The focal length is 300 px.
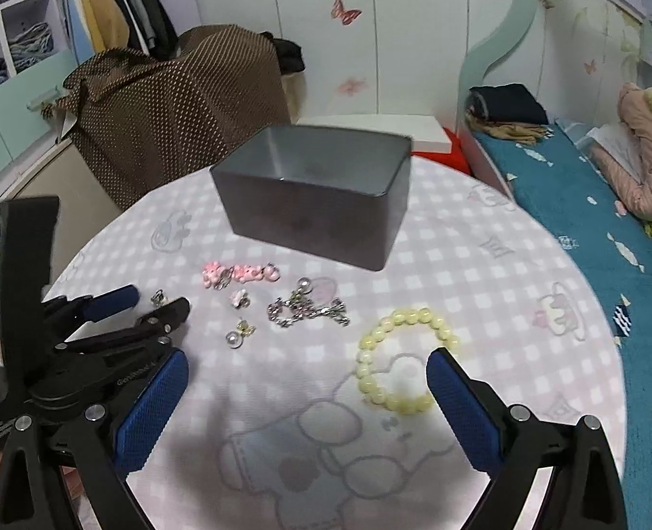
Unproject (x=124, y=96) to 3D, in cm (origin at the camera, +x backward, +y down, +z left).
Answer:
(-52.2, -42.1, 48.7)

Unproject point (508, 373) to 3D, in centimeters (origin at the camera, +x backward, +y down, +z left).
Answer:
(-15.5, 6.8, -11.7)

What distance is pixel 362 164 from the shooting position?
0.832ft

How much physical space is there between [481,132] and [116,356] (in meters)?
1.264

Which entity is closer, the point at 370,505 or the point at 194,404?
the point at 370,505

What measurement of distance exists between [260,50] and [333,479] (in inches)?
38.86

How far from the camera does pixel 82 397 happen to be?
0.085 meters

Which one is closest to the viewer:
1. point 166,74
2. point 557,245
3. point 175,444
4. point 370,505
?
point 370,505

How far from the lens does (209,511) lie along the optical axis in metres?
0.114

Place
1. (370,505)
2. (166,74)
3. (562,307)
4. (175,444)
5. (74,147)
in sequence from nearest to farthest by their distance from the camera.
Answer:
(370,505), (175,444), (562,307), (166,74), (74,147)

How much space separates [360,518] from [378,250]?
170mm

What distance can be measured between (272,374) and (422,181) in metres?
0.239

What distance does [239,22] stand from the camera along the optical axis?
928 mm

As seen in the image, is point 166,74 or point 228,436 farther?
point 166,74

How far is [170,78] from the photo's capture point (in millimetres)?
488

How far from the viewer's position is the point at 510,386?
0.487 ft

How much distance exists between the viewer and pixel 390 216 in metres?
0.198

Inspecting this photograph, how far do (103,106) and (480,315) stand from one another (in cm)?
89.9

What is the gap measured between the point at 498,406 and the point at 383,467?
0.092 meters

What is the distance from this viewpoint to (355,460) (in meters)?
0.135

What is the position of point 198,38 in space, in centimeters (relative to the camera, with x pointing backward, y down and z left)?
(-80.3, -85.9, 46.3)

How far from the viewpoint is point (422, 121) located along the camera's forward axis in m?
1.147

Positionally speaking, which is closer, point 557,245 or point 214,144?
point 557,245
